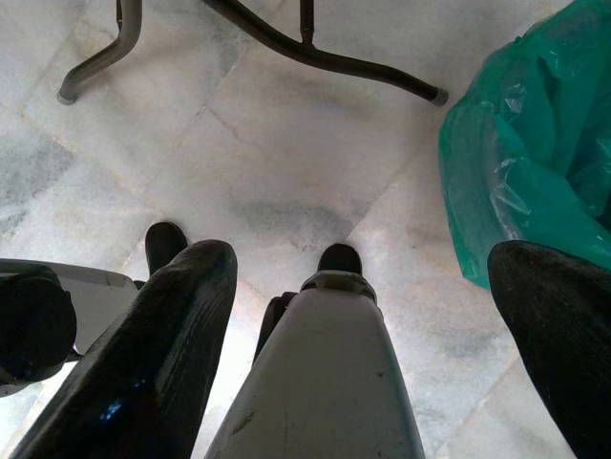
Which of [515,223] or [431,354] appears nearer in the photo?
[515,223]

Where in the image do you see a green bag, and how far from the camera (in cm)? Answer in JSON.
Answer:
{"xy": [535, 163], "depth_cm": 33.1}

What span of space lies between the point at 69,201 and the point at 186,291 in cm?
69.5

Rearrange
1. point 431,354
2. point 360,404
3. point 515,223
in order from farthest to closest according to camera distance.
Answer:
point 431,354 > point 515,223 > point 360,404

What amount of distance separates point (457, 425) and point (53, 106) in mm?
844

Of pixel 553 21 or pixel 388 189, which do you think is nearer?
pixel 553 21

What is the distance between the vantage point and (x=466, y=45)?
587mm

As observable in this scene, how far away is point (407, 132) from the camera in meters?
0.597

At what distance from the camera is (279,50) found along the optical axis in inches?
17.61

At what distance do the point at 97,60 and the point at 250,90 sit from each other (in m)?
0.217

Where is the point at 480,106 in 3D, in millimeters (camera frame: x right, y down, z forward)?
(156, -104, 339)

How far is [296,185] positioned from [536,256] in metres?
0.541

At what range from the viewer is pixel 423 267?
601mm

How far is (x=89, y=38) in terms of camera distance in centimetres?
63.6

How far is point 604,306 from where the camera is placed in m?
0.064

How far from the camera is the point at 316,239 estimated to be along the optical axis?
61.7 centimetres

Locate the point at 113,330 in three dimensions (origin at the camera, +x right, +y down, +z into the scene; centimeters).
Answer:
(-3.2, 1.7, 6.3)

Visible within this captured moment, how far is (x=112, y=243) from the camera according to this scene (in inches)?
25.42
